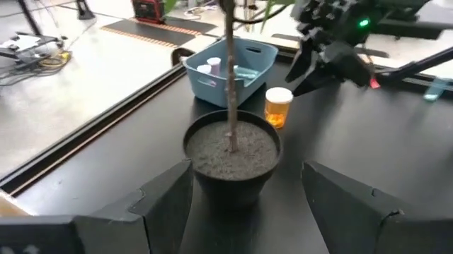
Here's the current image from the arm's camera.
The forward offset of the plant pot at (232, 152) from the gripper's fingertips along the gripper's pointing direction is 159 mm.
